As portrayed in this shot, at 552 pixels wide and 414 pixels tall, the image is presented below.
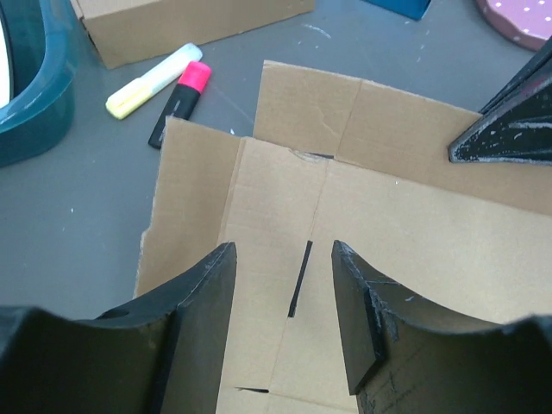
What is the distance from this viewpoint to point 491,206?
23.2 centimetres

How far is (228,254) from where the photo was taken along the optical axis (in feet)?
0.440

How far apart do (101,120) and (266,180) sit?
219mm

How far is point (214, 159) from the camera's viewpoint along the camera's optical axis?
0.213 metres

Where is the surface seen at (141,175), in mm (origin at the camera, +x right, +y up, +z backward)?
(-134, 31, -324)

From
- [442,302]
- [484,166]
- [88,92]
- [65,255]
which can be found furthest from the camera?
[88,92]

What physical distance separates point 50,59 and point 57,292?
18.9cm

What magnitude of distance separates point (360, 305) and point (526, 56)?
49.3 centimetres

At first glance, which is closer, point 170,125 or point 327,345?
point 170,125

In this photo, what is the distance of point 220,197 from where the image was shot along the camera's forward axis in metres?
0.223

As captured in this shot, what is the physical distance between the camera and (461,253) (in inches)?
9.37

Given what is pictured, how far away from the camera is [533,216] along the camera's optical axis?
23.5 cm

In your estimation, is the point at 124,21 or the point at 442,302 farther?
the point at 124,21

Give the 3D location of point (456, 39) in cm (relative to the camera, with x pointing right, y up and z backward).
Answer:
(22.5, 21.5, -42.6)

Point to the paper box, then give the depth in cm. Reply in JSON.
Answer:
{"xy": [388, 224], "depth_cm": 23.7}

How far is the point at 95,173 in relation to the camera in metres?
0.321

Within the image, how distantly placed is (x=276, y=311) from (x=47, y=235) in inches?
8.54

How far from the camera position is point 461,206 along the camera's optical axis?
23.2 cm
